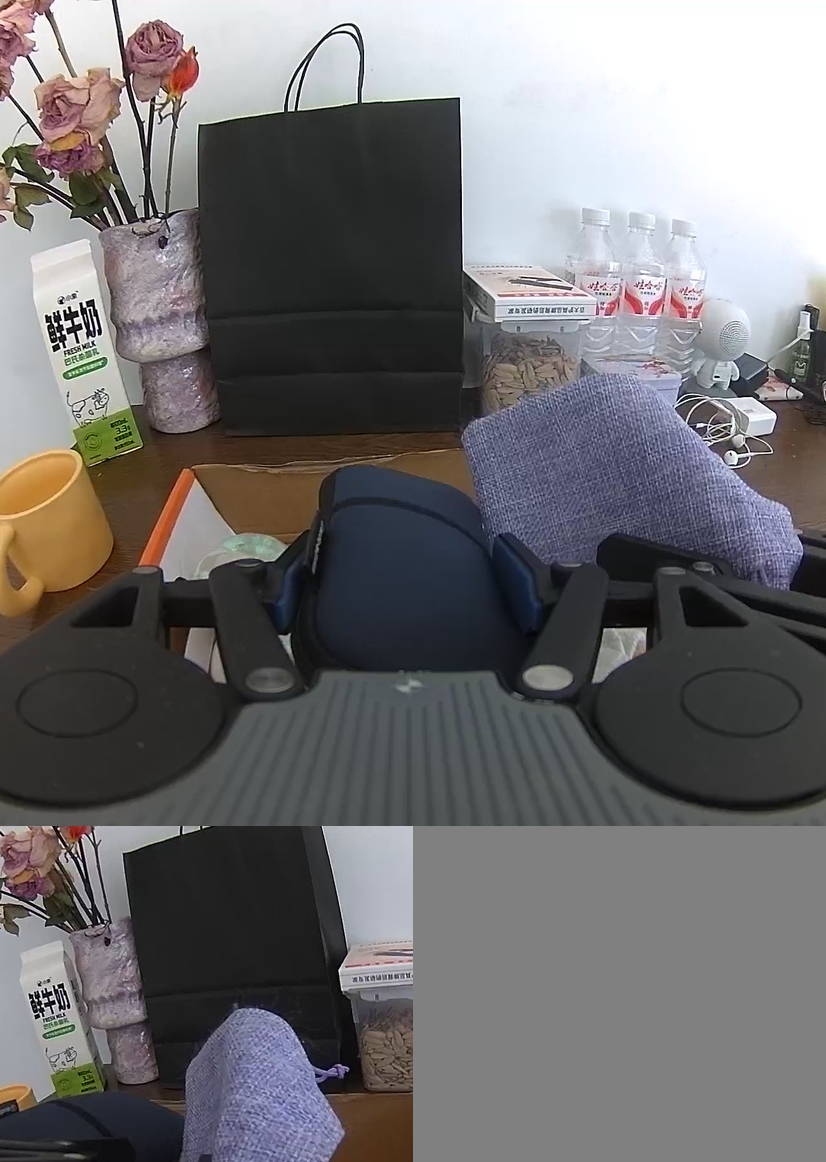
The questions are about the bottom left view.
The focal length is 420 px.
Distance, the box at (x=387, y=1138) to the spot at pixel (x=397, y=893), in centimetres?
I get 32.3 cm.
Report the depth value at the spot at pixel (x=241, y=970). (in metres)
Close to 0.491 m.
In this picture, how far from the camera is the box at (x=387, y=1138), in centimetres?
That's 28.7 cm.
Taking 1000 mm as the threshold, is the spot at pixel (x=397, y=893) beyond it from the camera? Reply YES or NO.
NO
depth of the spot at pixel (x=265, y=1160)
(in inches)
Maybe 3.4 in.
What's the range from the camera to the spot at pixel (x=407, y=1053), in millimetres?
Depth: 405 mm.
